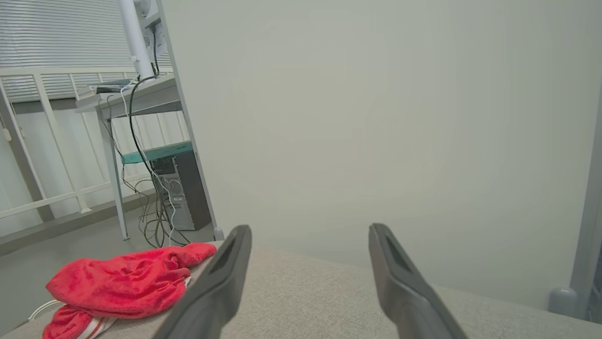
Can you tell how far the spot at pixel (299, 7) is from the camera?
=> 0.627m.
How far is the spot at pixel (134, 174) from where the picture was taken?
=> 2.110m.
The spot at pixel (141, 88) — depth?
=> 0.975m.
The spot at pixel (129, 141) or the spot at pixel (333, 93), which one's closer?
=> The spot at pixel (333, 93).
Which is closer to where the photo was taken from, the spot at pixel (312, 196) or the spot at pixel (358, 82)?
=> The spot at pixel (358, 82).
